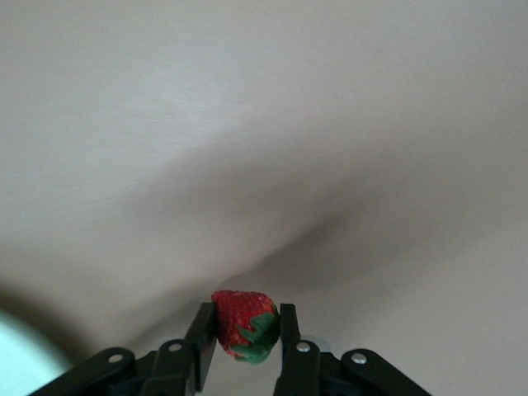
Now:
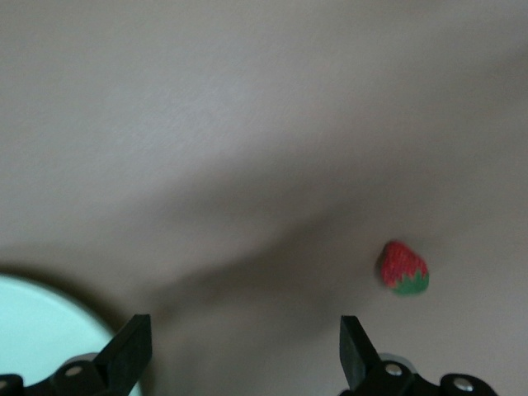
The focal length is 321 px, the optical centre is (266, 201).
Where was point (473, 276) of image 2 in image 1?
[508, 232]
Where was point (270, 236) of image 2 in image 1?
[241, 203]
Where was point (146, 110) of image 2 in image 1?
[57, 51]
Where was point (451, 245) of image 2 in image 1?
[477, 195]
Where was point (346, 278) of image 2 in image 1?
[345, 249]
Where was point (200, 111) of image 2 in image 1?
[129, 46]
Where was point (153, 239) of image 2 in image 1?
[90, 221]
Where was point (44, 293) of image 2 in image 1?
out of view
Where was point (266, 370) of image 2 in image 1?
[256, 372]
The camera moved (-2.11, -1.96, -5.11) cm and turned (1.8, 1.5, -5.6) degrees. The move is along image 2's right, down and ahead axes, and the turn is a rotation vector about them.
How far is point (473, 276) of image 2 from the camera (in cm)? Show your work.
Match in image 1: (508, 232)
Lens distortion: small
Without the rotation = (508, 232) rotated by (-1.8, -1.5, 5.6) degrees = (492, 264)
Parallax in x = 492 − 473 = 19 px
Pixels from centre = 492 − 266 = 226 px
Depth = (focal length × move right − pixels from centre × move ahead) / parallax = (321 × (-2.11) − 226 × (-5.11)) / 19 = (-677.31 − (-1154.86)) / 19 = 477.55 / 19 = 25.1 cm
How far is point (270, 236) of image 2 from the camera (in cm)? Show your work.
Match in image 1: (241, 203)
Lens distortion: small
Without the rotation = (241, 203) rotated by (-1.8, -1.5, 5.6) degrees = (232, 210)
Parallax in x = 232 − 270 = -38 px
Pixels from centre = 232 − 266 = -34 px
Depth = (focal length × move right − pixels from centre × move ahead) / parallax = (321 × (-2.11) − (-34) × (-5.11)) / (-38) = (-677.31 − 173.74) / (-38) = -851.05 / (-38) = 22.4 cm
